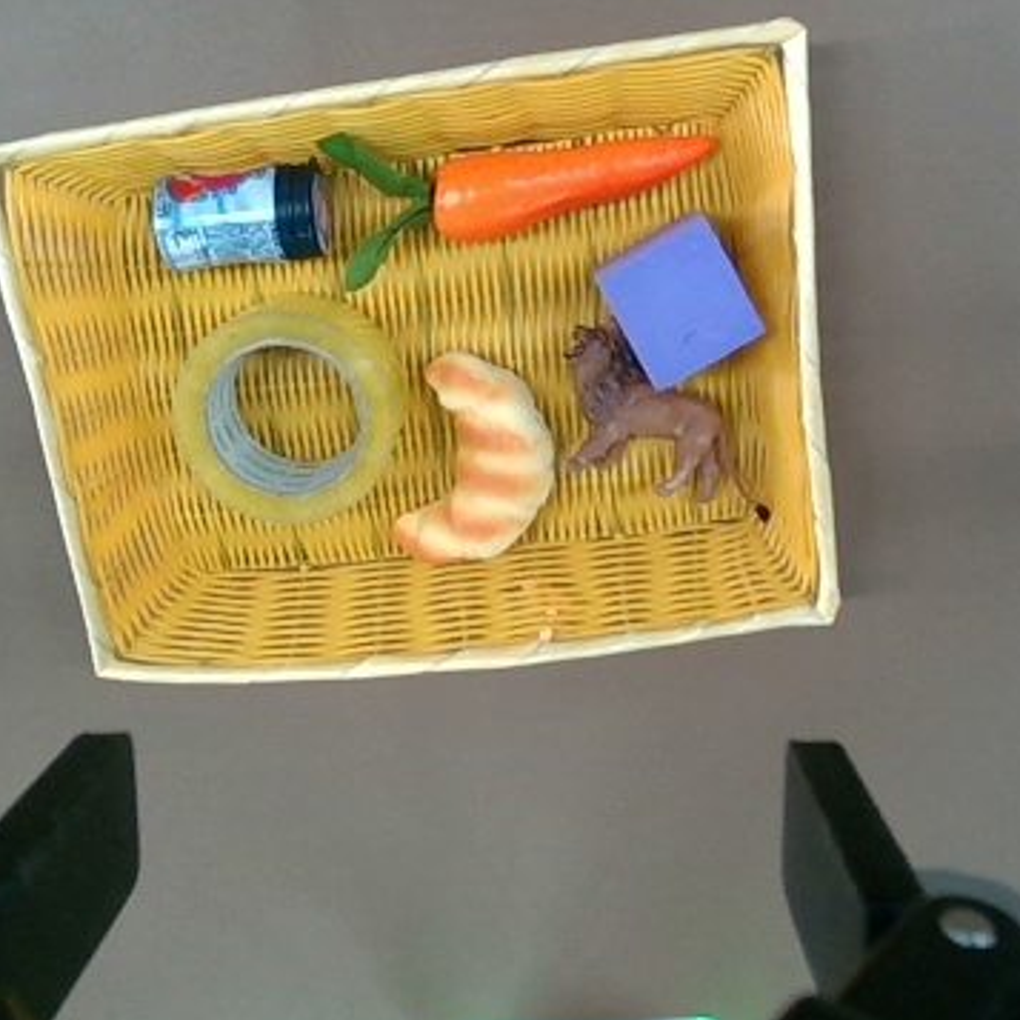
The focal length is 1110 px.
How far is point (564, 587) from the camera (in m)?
0.59
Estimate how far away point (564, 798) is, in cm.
65.2
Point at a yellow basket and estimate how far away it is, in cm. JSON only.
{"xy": [198, 595], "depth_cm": 62.1}
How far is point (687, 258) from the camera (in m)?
0.52
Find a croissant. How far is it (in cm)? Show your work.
Location: (510, 452)
Edges: (462, 558), (502, 368)
Apparent span = √((502 − 462)² + (558 − 368)²) = 194 px
Real span ≈ 10.5 cm
Distance = focal length × real span / apparent span = 1110 × 10.5 / 194 = 60.1 cm
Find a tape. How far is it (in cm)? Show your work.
Location: (267, 487)
Edges: (195, 471), (393, 352)
Apparent span = √((393 − 195)² + (471 − 352)²) = 231 px
Real span ≈ 11.7 cm
Distance = focal length × real span / apparent span = 1110 × 11.7 / 231 = 56.2 cm
